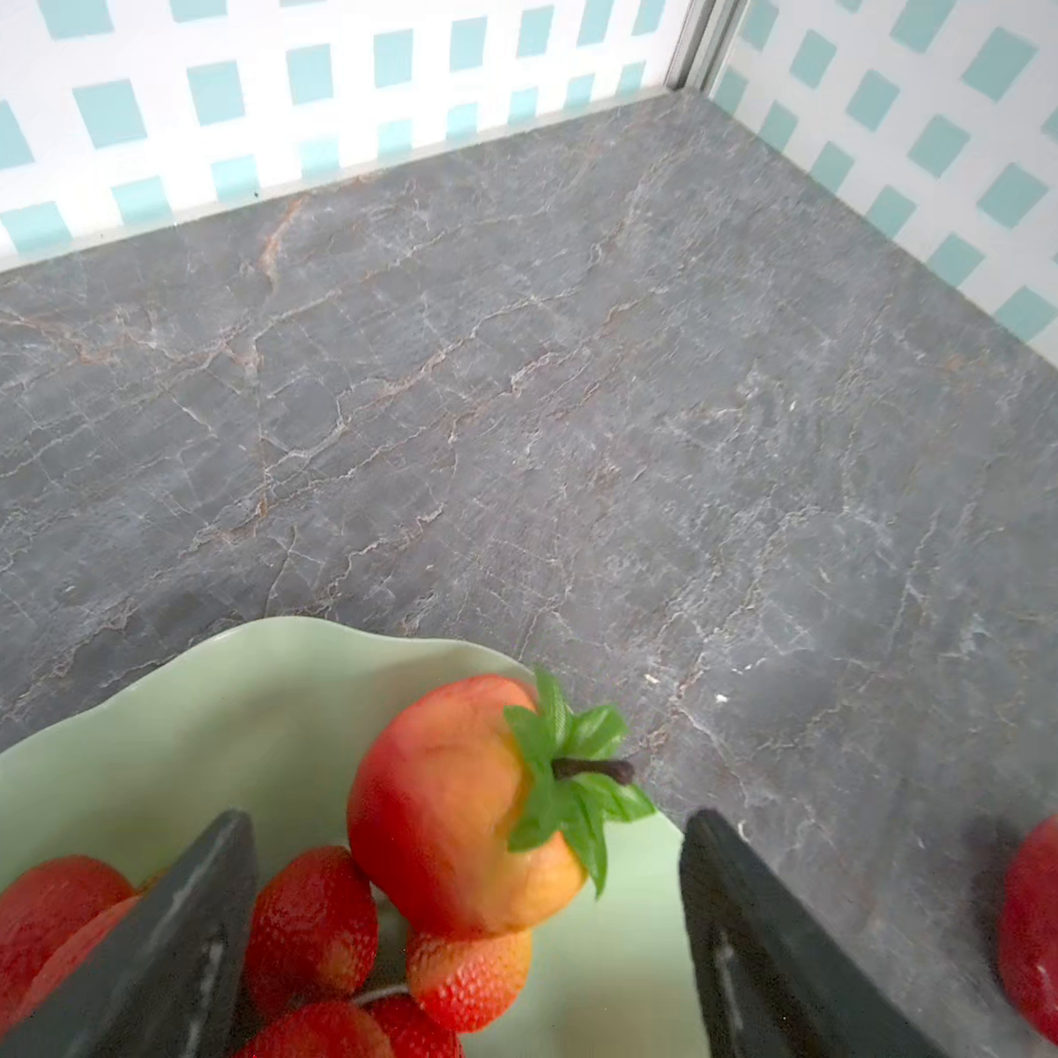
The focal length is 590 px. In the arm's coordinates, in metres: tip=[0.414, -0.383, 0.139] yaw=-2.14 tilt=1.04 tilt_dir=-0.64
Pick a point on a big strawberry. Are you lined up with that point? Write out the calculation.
Big strawberry: at (451, 806)
Where the gripper would land if it went straight down: (434, 873)
Gap right in the image ≈ 0.003 m
Gap up in the image ≈ 0.012 m
Image right, in the arm's axes = (cos(yaw), sin(yaw)) = (cos(-2.14), sin(-2.14)) = (-0.539, -0.842)
Image up, in the arm's axes = (-sin(yaw), cos(yaw)) = (0.842, -0.539)
Move = gap right × image right + gap up × image up = 0.003 × (-0.539, -0.842) + 0.012 × (0.842, -0.539) = (0.008, -0.009) m
Goal = tip + move = (0.414, -0.383) + (0.008, -0.009) = (0.422, -0.392) m
Length of the move = √(0.008² + (-0.009)²) = 0.012 m
Lined up (within 0.02 m)? 0.012 < 0.02, so yes
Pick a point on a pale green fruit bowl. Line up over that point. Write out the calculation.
Pale green fruit bowl: at (121, 778)
Where the gripper would land if it went straight down: (434, 873)
Gap right in the image ≈ -0.084 m
Gap up in the image ≈ 0.024 m
Image right, in the arm's axes = (cos(yaw), sin(yaw)) = (cos(-2.14), sin(-2.14)) = (-0.539, -0.842)
Image up, in the arm's axes = (-sin(yaw), cos(yaw)) = (0.842, -0.539)
Move = gap right × image right + gap up × image up = -0.084 × (-0.539, -0.842) + 0.024 × (0.842, -0.539) = (0.065, 0.058) m
Goal = tip + move = (0.414, -0.383) + (0.065, 0.058) = (0.479, -0.325) m
Length of the move = √(0.065² + 0.058²) = 0.087 m
Lined up already (within 0.02 m)? 0.087 ≥ 0.02, so no
